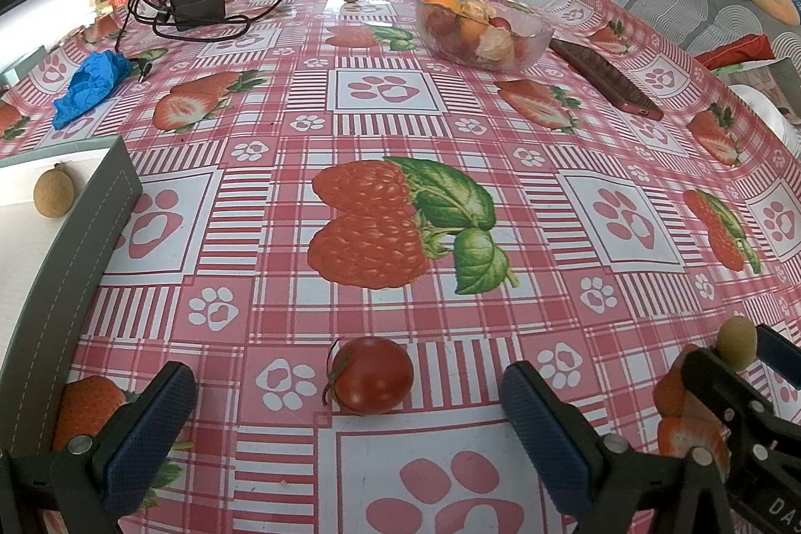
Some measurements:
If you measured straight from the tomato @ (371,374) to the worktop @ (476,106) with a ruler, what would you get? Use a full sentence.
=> The vector from the tomato to the worktop has a length of 0.198 m.
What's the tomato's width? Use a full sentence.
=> To grasp the tomato, the gripper must open about 0.025 m.
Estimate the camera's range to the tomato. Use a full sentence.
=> The z-distance from the camera to the tomato is 0.098 m.
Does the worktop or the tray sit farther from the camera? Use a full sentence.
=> Of the pair the worktop and the tray, the one farther out is the worktop.
